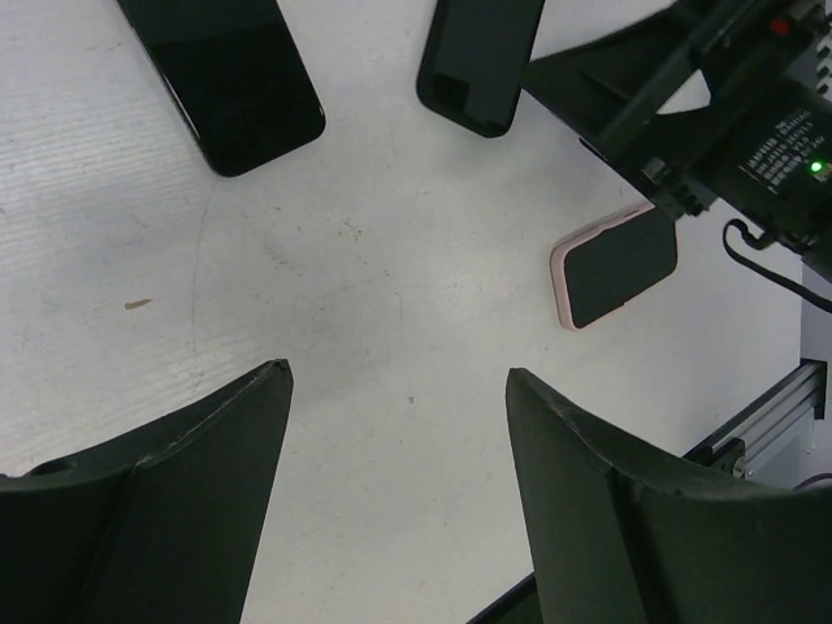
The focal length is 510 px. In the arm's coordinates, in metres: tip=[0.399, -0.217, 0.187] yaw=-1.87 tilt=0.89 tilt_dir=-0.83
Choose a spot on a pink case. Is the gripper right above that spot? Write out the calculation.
Pink case: at (559, 276)
Spot straight below the gripper: (250, 307)
Gap right in the picture ≈ 0.238 m
Gap up in the picture ≈ 0.011 m
Picture right, in the arm's axes = (cos(yaw), sin(yaw)) = (cos(-1.87), sin(-1.87)) = (-0.295, -0.956)
Picture up, in the arm's axes = (-sin(yaw), cos(yaw)) = (0.956, -0.295)
Move = gap right × picture right + gap up × picture up = 0.238 × (-0.295, -0.956) + 0.011 × (0.956, -0.295) = (-0.060, -0.231) m
Goal = tip + move = (0.399, -0.217) + (-0.060, -0.231) = (0.339, -0.448) m
Distance to move = √((-0.060)² + (-0.231)²) = 0.239 m
Lined up (within 0.02 m)? 0.239 ≥ 0.02, so no
